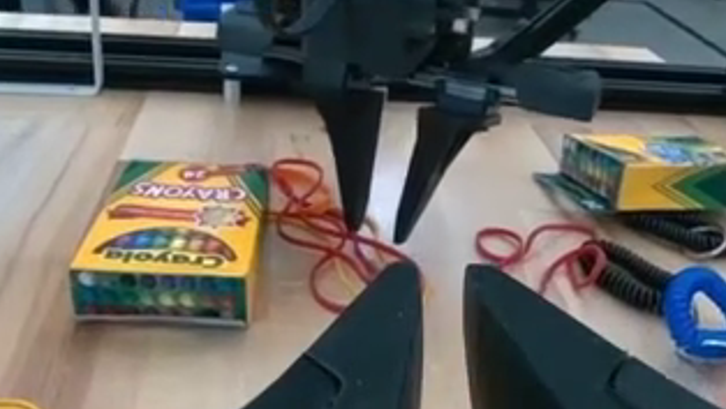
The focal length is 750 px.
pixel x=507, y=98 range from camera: 33.9 centimeters
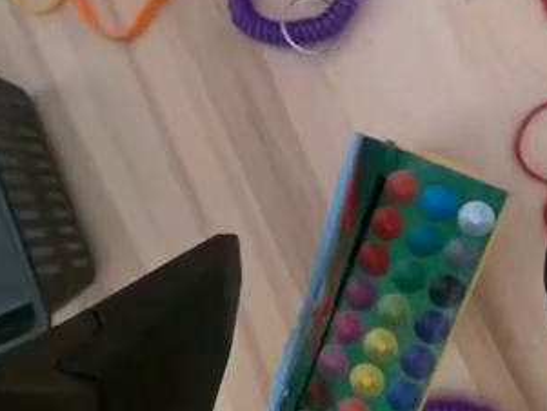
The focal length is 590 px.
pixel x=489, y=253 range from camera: 20.7 centimeters
